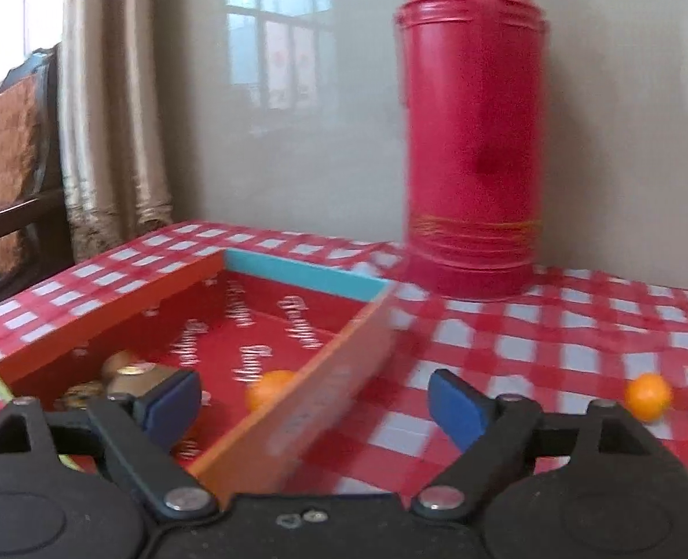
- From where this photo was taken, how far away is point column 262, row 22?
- It's about 56.3cm away.
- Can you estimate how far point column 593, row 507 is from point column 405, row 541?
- Looks like 3.0cm.
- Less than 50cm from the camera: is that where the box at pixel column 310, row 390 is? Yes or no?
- yes
